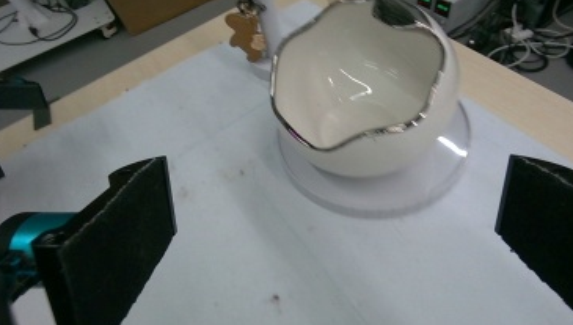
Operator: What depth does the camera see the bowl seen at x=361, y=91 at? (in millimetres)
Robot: 288 mm
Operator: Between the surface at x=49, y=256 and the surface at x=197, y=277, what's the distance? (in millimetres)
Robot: 221 mm
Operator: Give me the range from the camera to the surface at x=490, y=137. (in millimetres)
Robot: 286 mm
